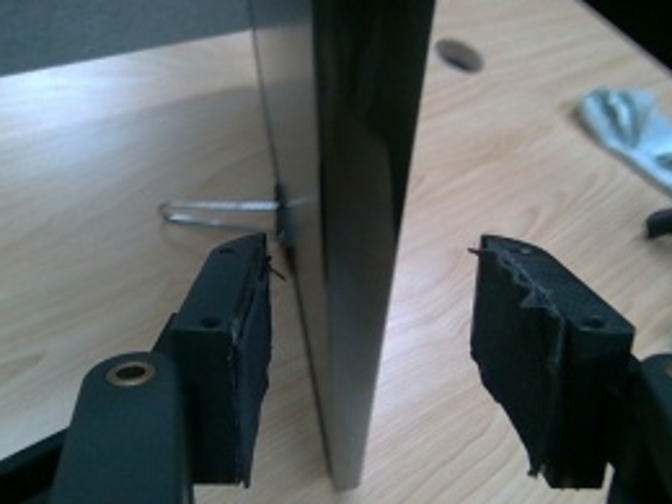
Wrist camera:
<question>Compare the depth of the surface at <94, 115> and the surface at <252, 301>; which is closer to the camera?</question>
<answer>surface at <252, 301></answer>
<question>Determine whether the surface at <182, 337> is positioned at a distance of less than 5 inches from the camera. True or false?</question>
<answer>True.</answer>
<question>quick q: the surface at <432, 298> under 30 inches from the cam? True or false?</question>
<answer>True.</answer>
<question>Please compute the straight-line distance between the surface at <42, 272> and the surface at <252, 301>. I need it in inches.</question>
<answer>9.5</answer>
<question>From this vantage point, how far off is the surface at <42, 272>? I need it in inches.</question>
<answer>11.2</answer>
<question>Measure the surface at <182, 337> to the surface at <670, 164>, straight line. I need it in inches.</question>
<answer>20.8</answer>
